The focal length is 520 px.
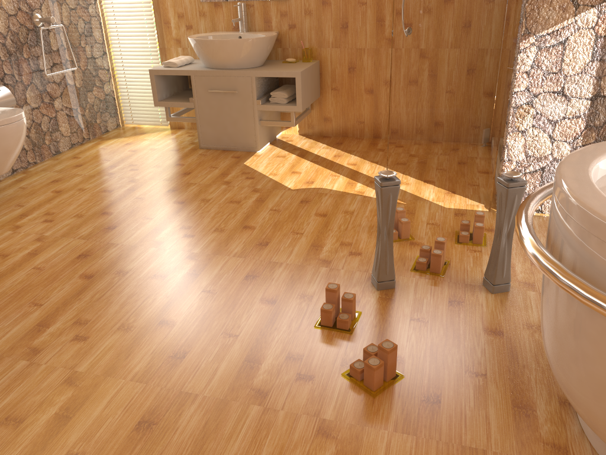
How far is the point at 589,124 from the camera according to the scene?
243cm

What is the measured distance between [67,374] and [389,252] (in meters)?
1.21

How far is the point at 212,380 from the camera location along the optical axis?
1655 mm

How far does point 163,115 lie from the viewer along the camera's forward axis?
4.44 metres

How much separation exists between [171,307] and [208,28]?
8.88ft

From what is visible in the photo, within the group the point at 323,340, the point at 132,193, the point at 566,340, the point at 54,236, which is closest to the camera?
the point at 566,340

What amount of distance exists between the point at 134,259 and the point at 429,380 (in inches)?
56.3

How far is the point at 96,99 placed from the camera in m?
4.21

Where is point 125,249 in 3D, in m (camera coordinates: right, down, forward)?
(-0.84, 0.10, 2.48)

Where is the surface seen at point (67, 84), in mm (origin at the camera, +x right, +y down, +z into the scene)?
(-1745, -1058, 3884)

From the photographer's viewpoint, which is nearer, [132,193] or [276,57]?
[132,193]

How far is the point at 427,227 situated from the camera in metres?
2.59

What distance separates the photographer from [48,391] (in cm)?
163

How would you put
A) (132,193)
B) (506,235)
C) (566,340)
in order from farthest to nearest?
(132,193), (506,235), (566,340)

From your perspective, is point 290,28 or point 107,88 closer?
point 290,28

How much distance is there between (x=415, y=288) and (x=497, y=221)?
41cm

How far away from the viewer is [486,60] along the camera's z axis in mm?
3451

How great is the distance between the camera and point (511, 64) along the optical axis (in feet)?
7.92

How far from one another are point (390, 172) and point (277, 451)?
105 cm

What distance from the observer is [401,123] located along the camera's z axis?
3215 millimetres

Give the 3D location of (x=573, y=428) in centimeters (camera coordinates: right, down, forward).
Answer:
(74, 55, 144)

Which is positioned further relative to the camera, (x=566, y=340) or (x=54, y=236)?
(x=54, y=236)

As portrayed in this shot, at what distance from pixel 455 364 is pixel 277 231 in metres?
1.18
